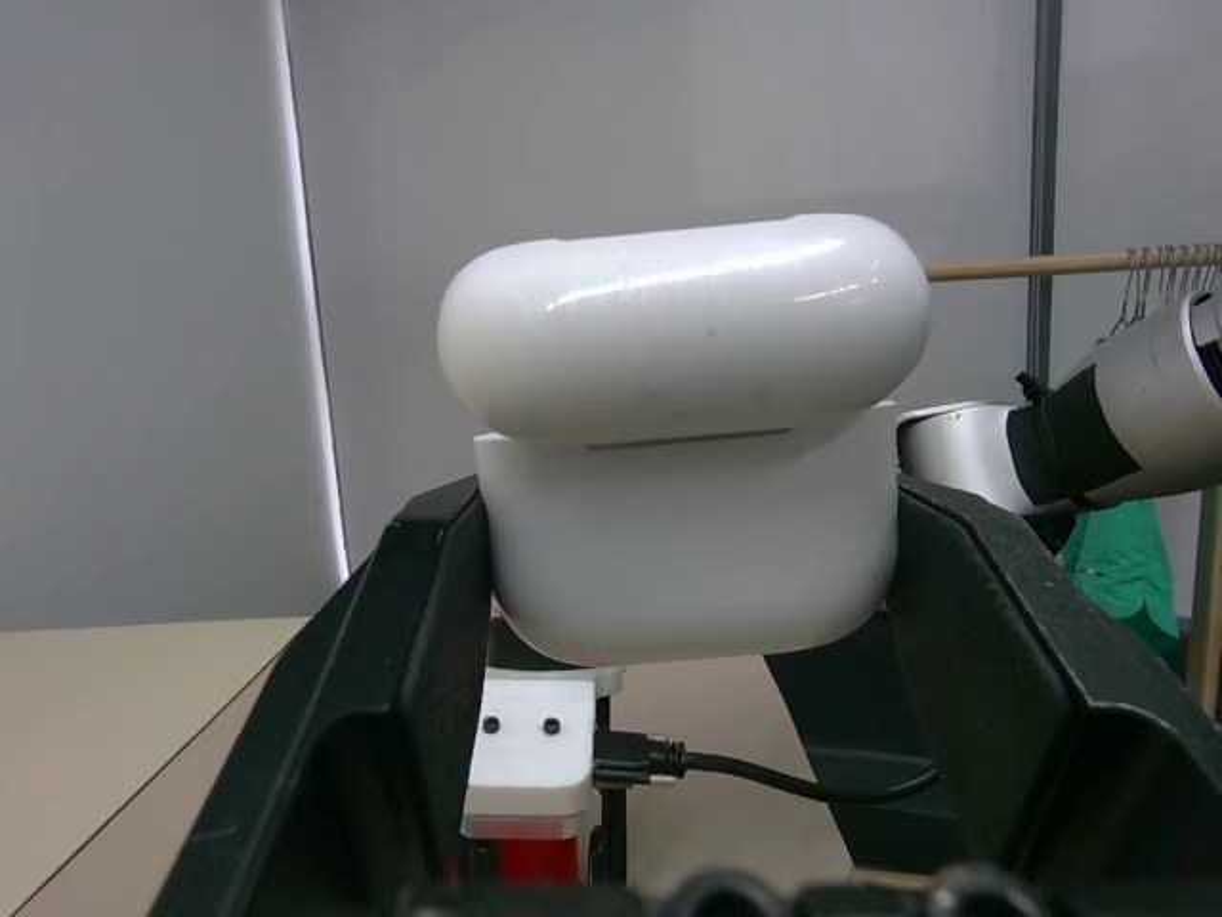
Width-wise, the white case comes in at 49mm.
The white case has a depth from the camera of 87mm.
